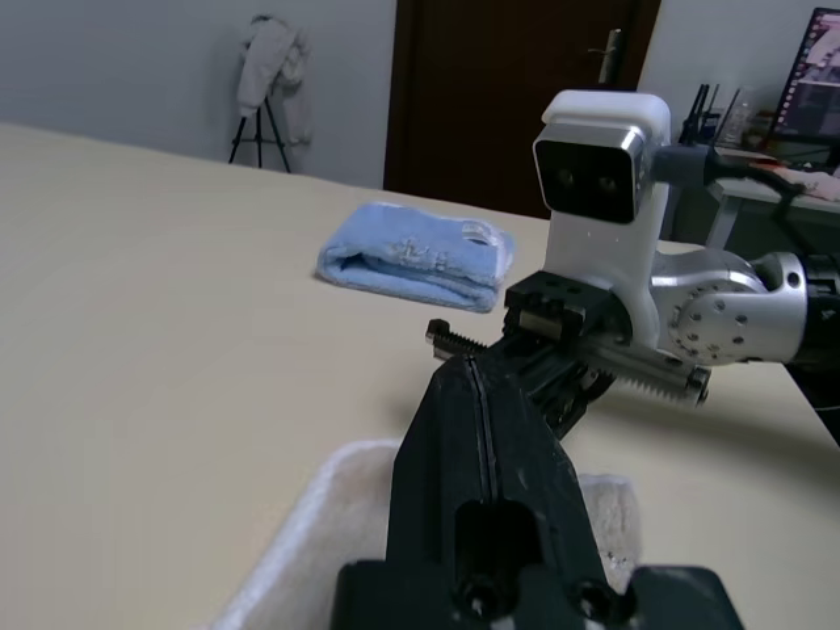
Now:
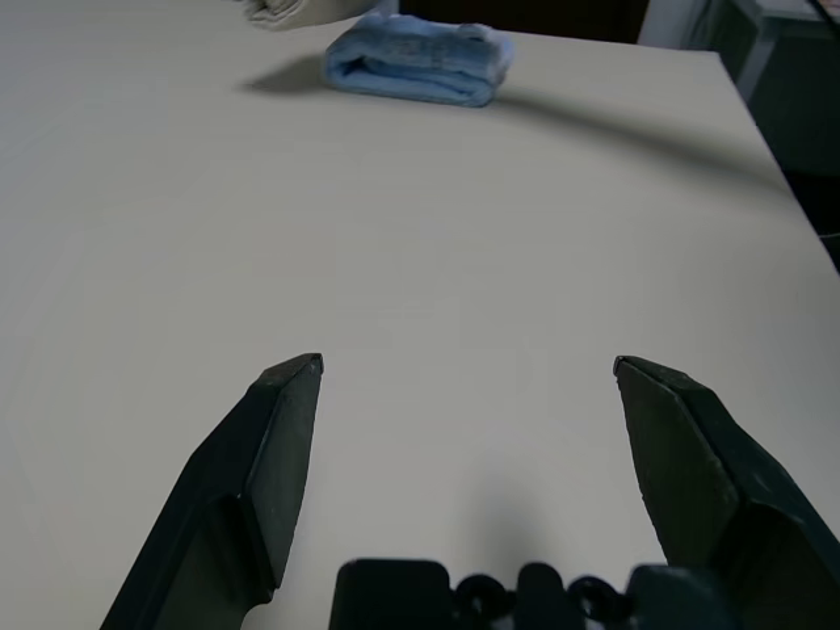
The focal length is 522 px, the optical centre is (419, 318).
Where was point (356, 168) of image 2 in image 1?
[352, 403]
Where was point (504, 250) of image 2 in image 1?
hidden
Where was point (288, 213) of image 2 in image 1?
[268, 485]
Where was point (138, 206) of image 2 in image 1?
[70, 471]
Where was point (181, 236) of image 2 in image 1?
[121, 532]
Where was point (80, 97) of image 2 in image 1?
[31, 281]
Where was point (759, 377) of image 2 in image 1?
out of view
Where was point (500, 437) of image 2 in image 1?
out of view
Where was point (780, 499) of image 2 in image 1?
on the gripper
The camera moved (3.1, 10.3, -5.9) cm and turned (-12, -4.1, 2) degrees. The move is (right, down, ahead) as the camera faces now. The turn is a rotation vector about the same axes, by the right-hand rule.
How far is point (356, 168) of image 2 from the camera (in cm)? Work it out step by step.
Match in image 1: (352, 403)
Lens distortion: small
Without the rotation = (352, 403) rotated by (12, 4.1, -2) degrees = (391, 294)
Disparity in y = 294 − 168 = 126 px
Pixels from centre = 294 − 318 = -24 px
Depth = (focal length × move down − pixels from centre × move ahead) ÷ disparity = (522 × 10.3 − (-24) × (-5.9)) ÷ 126 = (5376.6 − 141.6) ÷ 126 = 5235 ÷ 126 = 41.5 cm
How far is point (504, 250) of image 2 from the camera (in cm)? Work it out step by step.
Match in image 1: hidden, so can't triangulate
Depth ≈ 33.3 cm
